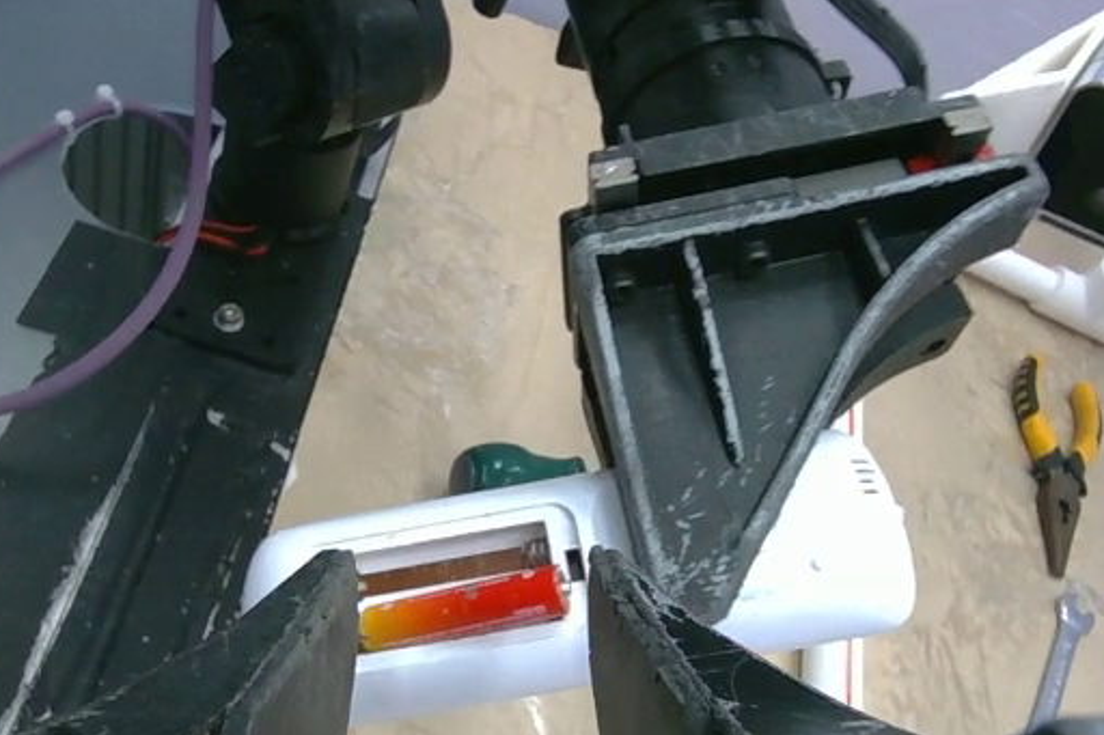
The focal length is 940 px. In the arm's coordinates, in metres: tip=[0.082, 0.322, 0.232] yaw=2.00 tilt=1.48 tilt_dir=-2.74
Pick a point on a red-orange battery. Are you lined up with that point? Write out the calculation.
Red-orange battery: at (522, 598)
Where the gripper would land if lowered straight down: (396, 687)
Gap right in the image: about 0.021 m
Gap up in the image: about 0.015 m
Image right, in the arm's axes = (cos(yaw), sin(yaw)) = (cos(2.00), sin(2.00)) = (-0.416, 0.909)
Image up, in the arm's axes = (-sin(yaw), cos(yaw)) = (-0.909, -0.416)
Move = gap right * image right + gap up * image up = 0.021 * (-0.416, 0.909) + 0.015 * (-0.909, -0.416) = (-0.022, 0.013) m
New position = tip + move = (0.082, 0.322) + (-0.022, 0.013) = (0.060, 0.335) m
Distance to move = sqrt((-0.022)^2 + 0.013^2) = 0.026 m
Lined up (within 0.02 m)? 0.026 >= 0.02, so no
